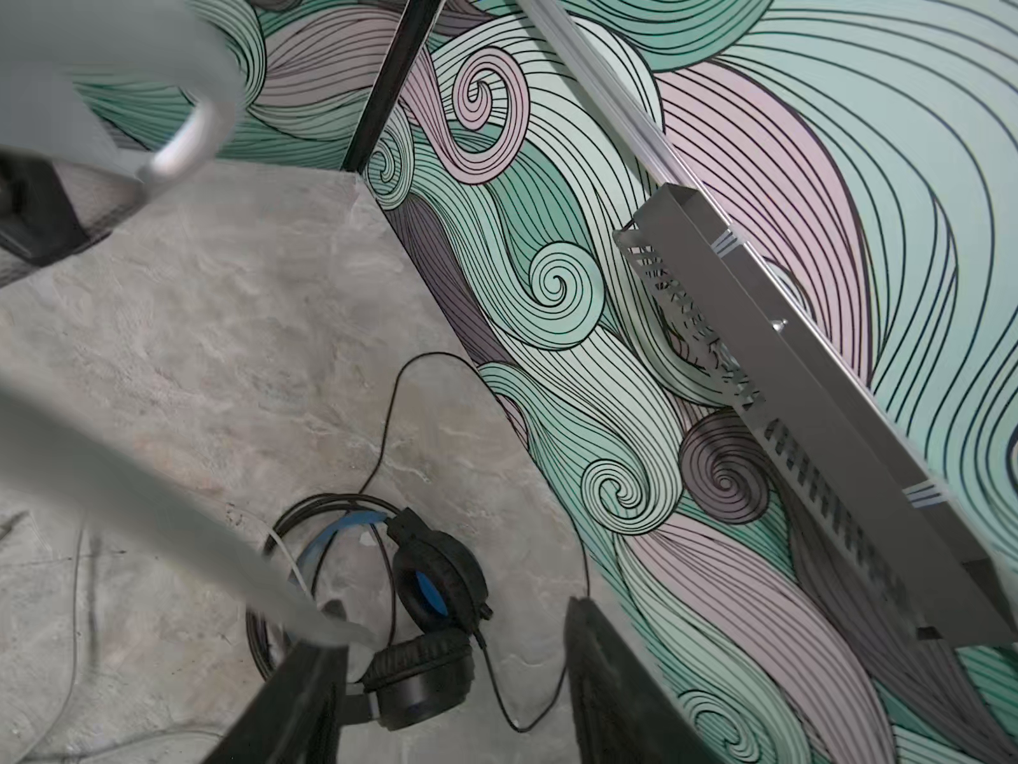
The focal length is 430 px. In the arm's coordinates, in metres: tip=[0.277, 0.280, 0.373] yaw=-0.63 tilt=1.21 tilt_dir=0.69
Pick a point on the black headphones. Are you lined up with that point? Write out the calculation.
Black headphones: pixel (420, 675)
Going straight down, the gripper lands at: (192, 707)
Gap right in the image ≈ 0.150 m
Gap up in the image ≈ 0.019 m
Image right, in the arm's axes = (cos(yaw), sin(yaw)) = (cos(-0.63), sin(-0.63)) = (0.808, -0.589)
Image up, in the arm's axes = (-sin(yaw), cos(yaw)) = (0.589, 0.808)
Move = gap right × image right + gap up × image up = 0.150 × (0.808, -0.589) + 0.019 × (0.589, 0.808) = (0.132, -0.073) m
Goal = tip + move = (0.277, 0.280) + (0.132, -0.073) = (0.409, 0.207) m
Distance to move = √(0.132² + (-0.073)²) = 0.151 m
Lined up (within 0.02 m)? 0.151 ≥ 0.02, so no
